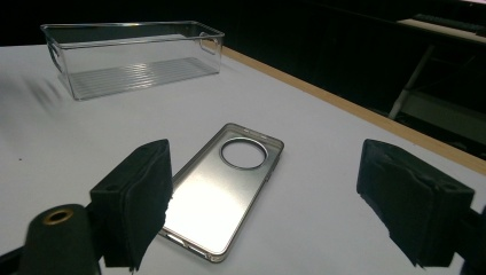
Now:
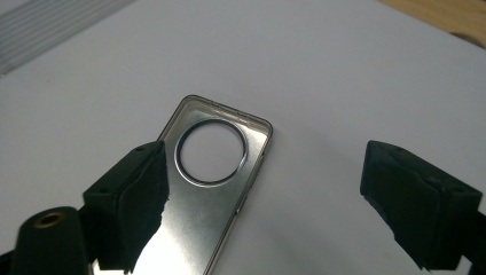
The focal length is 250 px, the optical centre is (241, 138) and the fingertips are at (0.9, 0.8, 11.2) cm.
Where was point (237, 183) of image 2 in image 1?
[261, 171]
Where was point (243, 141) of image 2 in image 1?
[264, 151]
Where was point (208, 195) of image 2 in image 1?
[242, 174]
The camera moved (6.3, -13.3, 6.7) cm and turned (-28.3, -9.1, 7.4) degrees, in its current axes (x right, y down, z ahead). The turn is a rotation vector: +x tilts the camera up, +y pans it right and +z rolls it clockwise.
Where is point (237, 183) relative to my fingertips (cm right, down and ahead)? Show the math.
In image 1: (261, 171)
Lens distortion: small
With the camera's turn undone = (261, 171) rotated by (28.3, 9.1, -7.4) degrees = (301, 36)
Parallax in y = 36 - 183 = -147 px
Pixels from centre = 36 - 138 = -102 px
Depth = (focal length × move down - pixels from centre × move ahead) / parallax = (250 × (-13.3) - (-102) × 6.7) / (-147) = (-3325 - (-683.4)) / (-147) = -2641.6 / (-147) = 18.0 cm
Right of the camera = (x - centre x) × depth / focal length = (237 - 241) × 18.0 / 250 = -0.3 cm
Down from the camera = (y - centre y) × depth / focal length = (183 - 138) × 18.0 / 250 = 3.2 cm
From the fingertips = (right, down, depth) - fingertips = (-0.3, 3.2, 18.0) - (0.9, 0.8, 11.2) = (-1.2, 2.4, 6.8) cm
Would the fingertips close on that exact spot? no
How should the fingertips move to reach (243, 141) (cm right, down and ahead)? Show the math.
In image 1: (264, 151)
Lens distortion: small
With the camera's turn undone = (264, 151) rotated by (28.3, 9.1, -7.4) degrees = (303, 11)
Parallax in y = 11 - 141 = -130 px
Pixels from centre = 11 - 138 = -127 px
Depth = (focal length × move down - pixels from centre × move ahead) / parallax = (250 × (-13.3) - (-127) × 6.7) / (-130) = (-3325 - (-850.9)) / (-130) = -2474.1 / (-130) = 19.0 cm
Right of the camera = (x - centre x) × depth / focal length = (243 - 241) × 19.0 / 250 = 0.2 cm
Down from the camera = (y - centre y) × depth / focal length = (141 - 138) × 19.0 / 250 = 0.2 cm
From the fingertips = (right, down, depth) - fingertips = (0.2, 0.2, 19.0) - (0.9, 0.8, 11.2) = (-0.7, -0.6, 7.8) cm
Would the fingertips close on that exact spot? no
